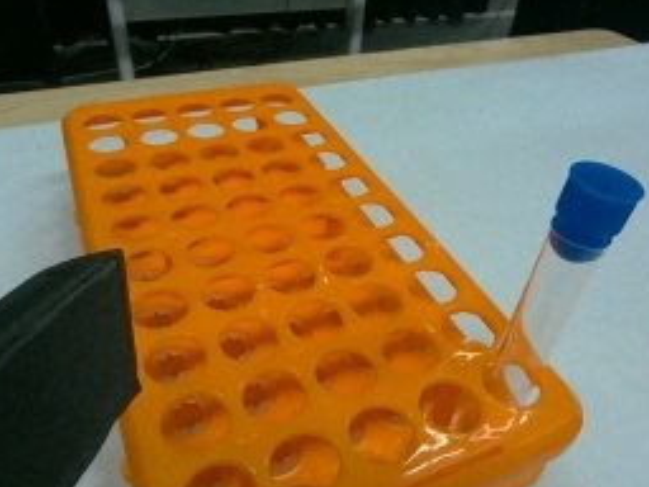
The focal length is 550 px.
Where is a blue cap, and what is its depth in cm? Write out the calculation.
Position in the image: (602, 194)
Opposite edges: (564, 254), (616, 167)
Size in the image = √((616 − 564)² + (254 − 167)²) = 101 px
Real size ≈ 2.3 cm
Depth = focal length × real size / size in the image = 550 × 2.3 / 101 = 12.5 cm
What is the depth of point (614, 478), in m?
0.199
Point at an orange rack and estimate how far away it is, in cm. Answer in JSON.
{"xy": [325, 435], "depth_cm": 14.9}
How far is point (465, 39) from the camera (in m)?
2.378
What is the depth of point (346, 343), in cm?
17.4
